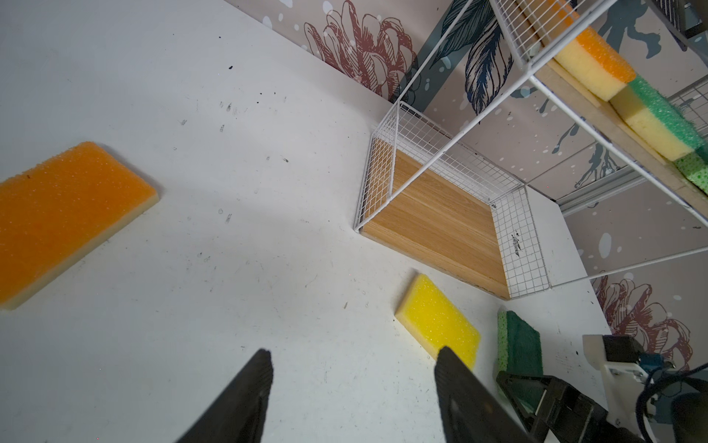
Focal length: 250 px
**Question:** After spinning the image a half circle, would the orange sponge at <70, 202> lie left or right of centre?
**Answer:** right

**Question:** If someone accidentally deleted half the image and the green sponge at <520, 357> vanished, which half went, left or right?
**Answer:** right

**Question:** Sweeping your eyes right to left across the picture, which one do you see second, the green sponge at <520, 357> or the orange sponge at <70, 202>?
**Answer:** the orange sponge

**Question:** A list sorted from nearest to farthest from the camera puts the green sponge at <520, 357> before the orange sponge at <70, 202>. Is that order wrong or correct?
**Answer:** wrong

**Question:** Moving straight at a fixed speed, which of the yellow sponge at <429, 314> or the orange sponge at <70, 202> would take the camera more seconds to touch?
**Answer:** the yellow sponge

